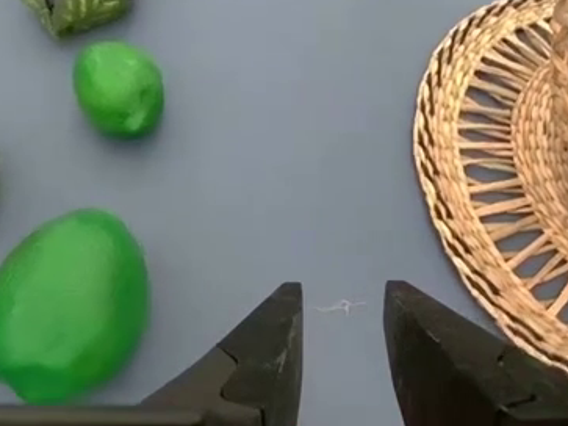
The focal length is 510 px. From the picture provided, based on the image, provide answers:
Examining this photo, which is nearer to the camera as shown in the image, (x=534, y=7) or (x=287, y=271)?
(x=287, y=271)

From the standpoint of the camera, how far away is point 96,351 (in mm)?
208

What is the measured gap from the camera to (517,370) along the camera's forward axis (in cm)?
6.5

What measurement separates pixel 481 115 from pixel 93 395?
0.949 feet

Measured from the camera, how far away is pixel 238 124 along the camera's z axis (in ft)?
1.067

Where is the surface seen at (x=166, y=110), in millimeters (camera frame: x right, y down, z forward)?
(-76, -66, 327)

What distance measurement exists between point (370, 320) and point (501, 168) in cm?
13.5

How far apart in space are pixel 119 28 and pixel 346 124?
0.579 ft

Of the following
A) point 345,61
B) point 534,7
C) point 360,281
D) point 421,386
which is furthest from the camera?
point 534,7

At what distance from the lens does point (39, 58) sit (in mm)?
341

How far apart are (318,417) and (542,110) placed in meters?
0.251

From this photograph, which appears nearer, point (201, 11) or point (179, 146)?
point (179, 146)

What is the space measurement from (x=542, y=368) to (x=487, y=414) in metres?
0.012

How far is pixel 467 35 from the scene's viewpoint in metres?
0.373

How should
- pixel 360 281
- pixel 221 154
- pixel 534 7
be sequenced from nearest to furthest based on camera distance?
pixel 360 281, pixel 221 154, pixel 534 7

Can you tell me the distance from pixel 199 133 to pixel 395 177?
125 millimetres

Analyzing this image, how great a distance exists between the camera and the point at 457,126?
0.331m

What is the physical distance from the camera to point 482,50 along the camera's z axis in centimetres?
36.6

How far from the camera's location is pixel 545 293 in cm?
27.8

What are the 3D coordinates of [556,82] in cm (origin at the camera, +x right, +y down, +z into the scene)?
(14.6, -7.0, 26.8)

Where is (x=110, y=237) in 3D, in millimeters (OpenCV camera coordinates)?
(-76, 11, 223)

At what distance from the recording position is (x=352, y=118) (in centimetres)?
33.4

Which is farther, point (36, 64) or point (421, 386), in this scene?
point (36, 64)
